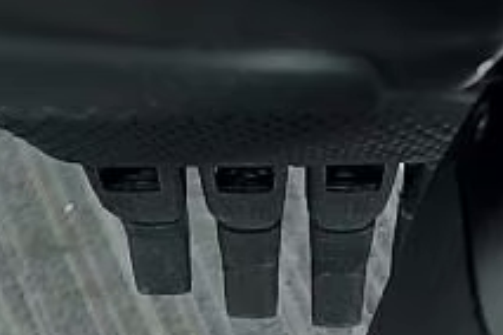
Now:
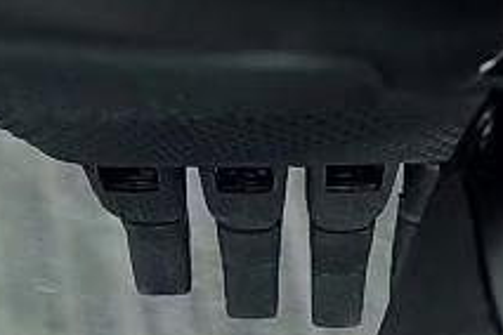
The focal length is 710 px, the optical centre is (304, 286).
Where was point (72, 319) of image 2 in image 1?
out of view
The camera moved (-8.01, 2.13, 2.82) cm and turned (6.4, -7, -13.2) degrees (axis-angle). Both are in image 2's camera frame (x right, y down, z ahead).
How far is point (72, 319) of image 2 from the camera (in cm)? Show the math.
In image 1: out of view, so can't triangulate
Depth by eye ≈ 56.2 cm
